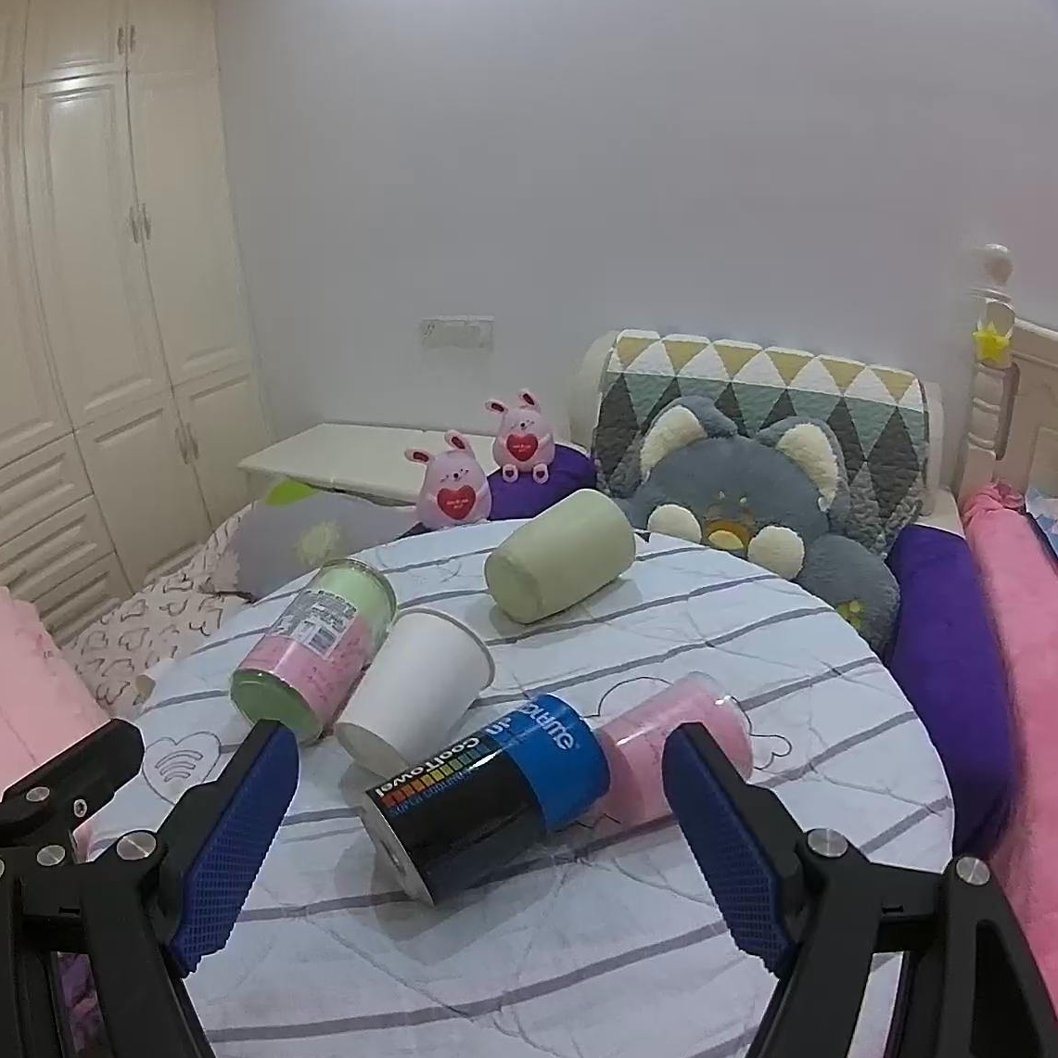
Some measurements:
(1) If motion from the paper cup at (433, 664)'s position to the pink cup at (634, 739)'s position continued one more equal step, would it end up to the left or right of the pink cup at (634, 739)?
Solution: right
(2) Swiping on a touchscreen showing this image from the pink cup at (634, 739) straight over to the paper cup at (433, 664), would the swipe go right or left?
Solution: left
